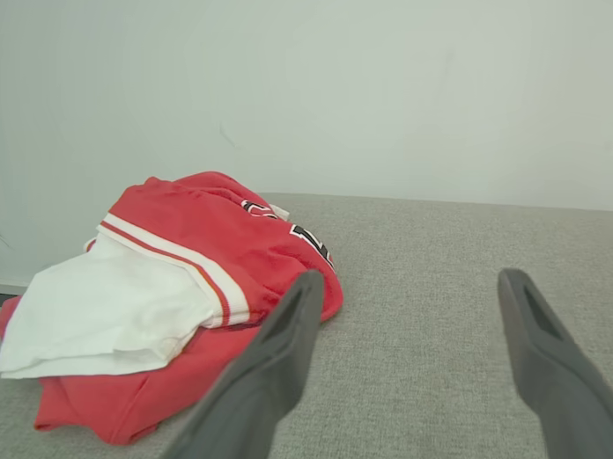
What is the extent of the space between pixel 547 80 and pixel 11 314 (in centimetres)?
60.7

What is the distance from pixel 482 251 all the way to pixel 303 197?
0.780 ft

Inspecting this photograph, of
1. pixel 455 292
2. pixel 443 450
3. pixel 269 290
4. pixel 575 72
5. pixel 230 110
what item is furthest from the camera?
pixel 230 110

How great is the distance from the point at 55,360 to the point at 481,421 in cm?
22.7

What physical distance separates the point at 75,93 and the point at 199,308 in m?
0.602

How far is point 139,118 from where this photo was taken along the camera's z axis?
28.21 inches

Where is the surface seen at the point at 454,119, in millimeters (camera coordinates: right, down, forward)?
(205, -157, 585)

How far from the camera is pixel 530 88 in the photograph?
54.1 centimetres

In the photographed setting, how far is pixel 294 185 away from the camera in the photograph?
0.690 meters

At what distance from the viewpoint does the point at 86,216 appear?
2.678 ft

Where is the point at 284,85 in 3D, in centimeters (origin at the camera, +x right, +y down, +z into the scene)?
(-2.6, -20.0, 63.6)

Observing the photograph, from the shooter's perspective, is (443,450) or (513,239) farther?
(513,239)

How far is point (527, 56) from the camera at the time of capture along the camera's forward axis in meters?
0.529

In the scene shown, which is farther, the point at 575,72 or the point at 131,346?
the point at 575,72

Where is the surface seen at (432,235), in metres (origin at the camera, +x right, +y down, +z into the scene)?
(0.114, 0.004, 0.380)

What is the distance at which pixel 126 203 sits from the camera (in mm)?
357

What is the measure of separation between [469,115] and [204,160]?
0.403 m

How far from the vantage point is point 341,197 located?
50.5 centimetres

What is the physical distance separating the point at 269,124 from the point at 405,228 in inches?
13.27

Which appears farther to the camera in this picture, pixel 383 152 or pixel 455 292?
pixel 383 152

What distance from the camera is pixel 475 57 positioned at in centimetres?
54.9

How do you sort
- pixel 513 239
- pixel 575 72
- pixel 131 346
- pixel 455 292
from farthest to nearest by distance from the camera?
pixel 575 72 → pixel 513 239 → pixel 455 292 → pixel 131 346

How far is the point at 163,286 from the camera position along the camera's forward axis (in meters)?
0.277
